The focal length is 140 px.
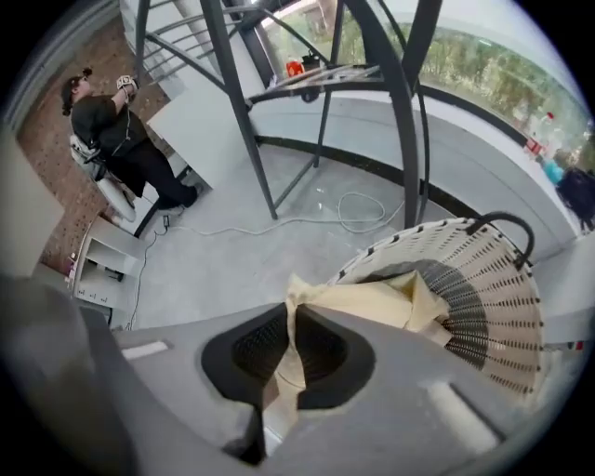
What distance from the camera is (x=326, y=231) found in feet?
2.10

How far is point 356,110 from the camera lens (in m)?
0.47

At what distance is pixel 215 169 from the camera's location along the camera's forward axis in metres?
1.05

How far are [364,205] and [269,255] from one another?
0.53 metres

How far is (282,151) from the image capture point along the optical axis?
3.409 feet

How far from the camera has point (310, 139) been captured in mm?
799

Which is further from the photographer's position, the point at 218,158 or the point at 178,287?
the point at 218,158

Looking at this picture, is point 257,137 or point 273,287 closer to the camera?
point 273,287

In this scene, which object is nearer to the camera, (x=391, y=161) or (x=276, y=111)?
(x=391, y=161)

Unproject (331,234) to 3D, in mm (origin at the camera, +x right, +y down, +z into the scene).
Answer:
(167, -4, 629)

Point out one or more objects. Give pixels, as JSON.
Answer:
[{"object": "white round basket", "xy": [503, 306]}, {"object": "grey metal rack", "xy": [410, 112]}, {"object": "pale yellow cloth", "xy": [373, 302]}]

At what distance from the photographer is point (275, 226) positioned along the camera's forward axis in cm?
73.8

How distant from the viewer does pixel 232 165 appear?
3.709 ft

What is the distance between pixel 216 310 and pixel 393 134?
3.897 feet

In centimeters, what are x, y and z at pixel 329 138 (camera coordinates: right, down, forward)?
(20.0, -55.6, 70.4)

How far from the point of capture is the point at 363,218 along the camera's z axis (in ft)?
2.02

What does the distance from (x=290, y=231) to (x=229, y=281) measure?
416mm

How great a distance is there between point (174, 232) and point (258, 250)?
974 millimetres
